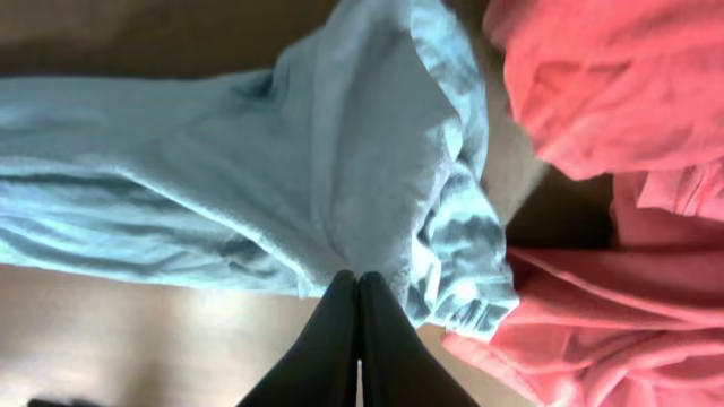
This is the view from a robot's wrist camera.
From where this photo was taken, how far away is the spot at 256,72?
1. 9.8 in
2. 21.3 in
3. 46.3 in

1

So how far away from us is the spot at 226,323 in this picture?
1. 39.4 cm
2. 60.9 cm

1

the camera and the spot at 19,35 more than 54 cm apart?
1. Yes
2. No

2

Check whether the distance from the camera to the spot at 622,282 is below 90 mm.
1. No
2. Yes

1

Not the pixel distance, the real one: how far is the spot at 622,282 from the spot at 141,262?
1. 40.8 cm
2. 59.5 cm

1

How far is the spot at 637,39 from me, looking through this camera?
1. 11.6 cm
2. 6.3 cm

1

